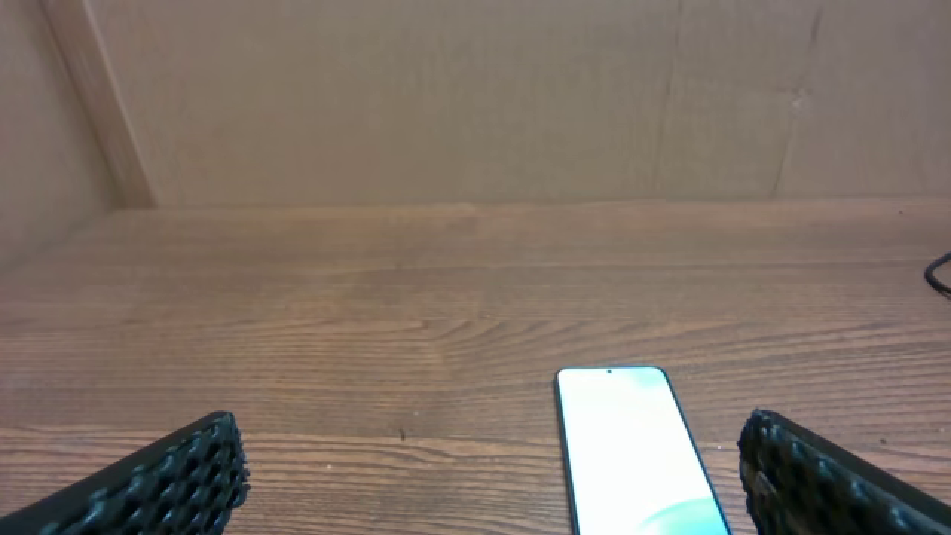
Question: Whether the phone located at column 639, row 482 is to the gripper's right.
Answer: Yep.

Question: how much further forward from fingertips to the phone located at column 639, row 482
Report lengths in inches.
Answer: 4.5 in.

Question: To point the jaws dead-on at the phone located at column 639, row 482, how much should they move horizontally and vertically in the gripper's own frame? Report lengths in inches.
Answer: Right 3.5 in; down 5.8 in.

